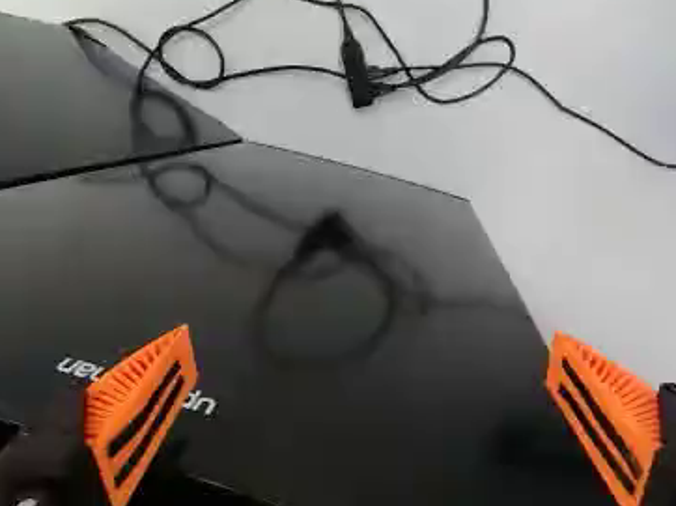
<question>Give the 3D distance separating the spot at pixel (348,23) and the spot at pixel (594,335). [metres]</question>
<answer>My estimate is 0.818 m.</answer>
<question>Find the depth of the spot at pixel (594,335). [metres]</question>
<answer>Roughly 0.926 m.</answer>
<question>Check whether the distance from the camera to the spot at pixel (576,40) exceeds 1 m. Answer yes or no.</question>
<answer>no</answer>
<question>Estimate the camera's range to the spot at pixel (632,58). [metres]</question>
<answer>It's about 0.769 m away.</answer>
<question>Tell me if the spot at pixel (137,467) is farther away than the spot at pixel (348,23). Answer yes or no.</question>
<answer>no</answer>
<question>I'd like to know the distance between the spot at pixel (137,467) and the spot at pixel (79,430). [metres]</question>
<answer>Approximately 0.027 m.</answer>
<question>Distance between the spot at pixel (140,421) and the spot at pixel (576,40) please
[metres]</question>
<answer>I'd say 0.917 m.</answer>
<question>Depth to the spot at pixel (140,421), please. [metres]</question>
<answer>Estimated at 0.145 m.</answer>
